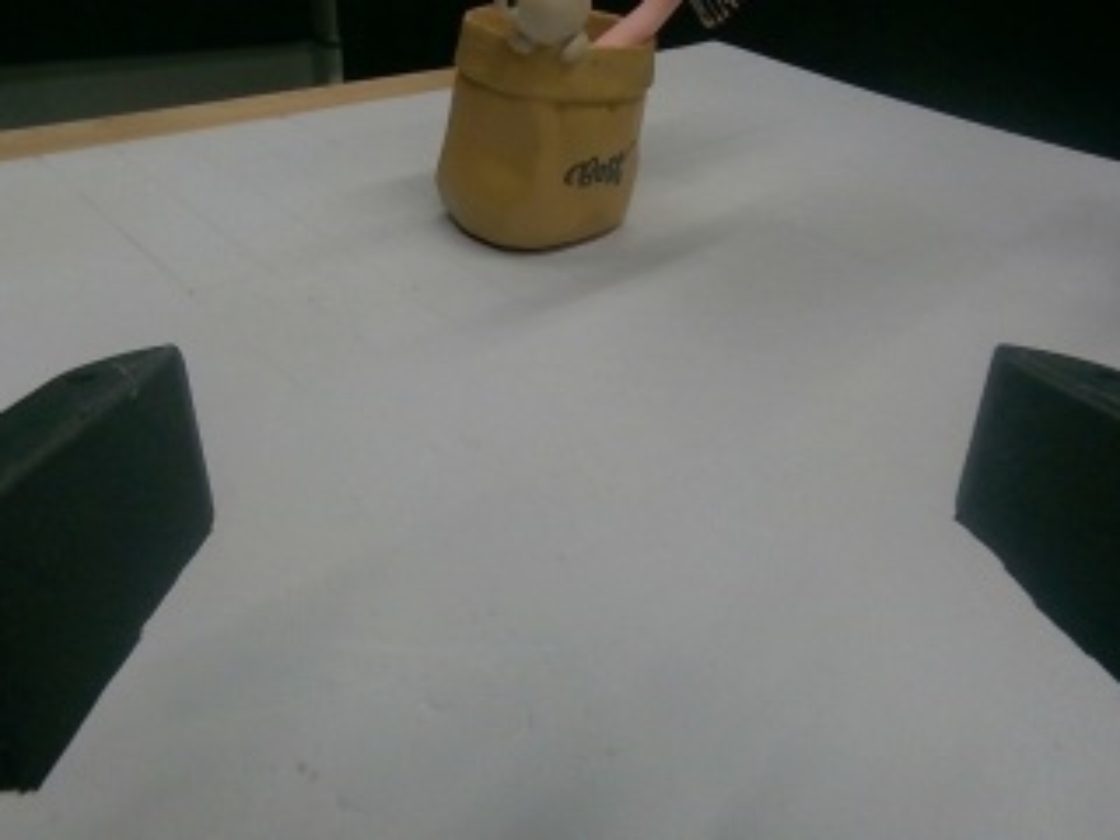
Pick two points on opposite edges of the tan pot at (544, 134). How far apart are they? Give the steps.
Actual span ≈ 7.2 cm
Edge pixels: (525, 246), (556, 49)
Span in pixels = sqrt((556 - 525)^2 + (246 - 49)^2) = 199 px
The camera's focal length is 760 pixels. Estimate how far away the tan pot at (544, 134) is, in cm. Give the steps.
Depth = focal length * actual span / span in pixels = 760 * 7.2 / 199 = 27.5 cm
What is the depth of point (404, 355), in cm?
24.4
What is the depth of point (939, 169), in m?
0.440
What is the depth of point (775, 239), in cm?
34.3
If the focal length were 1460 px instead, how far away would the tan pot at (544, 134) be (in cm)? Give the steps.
Depth = focal length * actual span / span in pixels = 1460 * 7.2 / 199 = 52.8 cm
